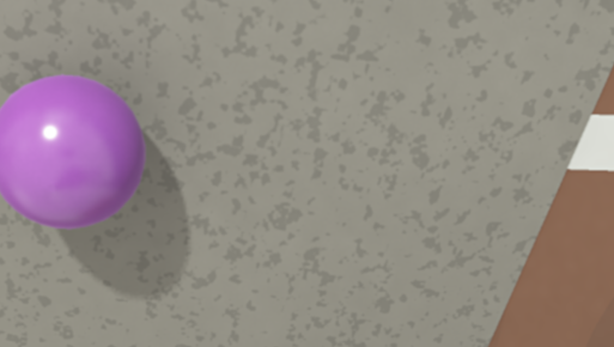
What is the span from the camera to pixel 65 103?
167mm

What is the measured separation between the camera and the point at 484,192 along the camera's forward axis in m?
0.230

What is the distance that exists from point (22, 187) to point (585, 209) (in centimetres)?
18.4

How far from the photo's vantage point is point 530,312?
0.259 meters

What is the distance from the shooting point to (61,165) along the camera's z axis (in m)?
0.164

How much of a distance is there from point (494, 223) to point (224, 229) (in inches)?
3.67

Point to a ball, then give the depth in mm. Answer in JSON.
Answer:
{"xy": [66, 152], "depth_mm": 164}

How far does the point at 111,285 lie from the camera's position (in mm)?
231

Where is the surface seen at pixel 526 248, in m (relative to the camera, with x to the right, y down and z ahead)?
(0.077, 0.027, 0.243)

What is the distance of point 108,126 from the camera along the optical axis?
0.171 metres

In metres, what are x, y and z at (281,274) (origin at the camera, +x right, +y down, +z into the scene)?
(-0.009, 0.036, 0.237)

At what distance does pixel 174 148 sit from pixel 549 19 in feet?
0.391

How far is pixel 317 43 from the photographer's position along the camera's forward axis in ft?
0.659

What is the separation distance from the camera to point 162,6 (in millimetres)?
191
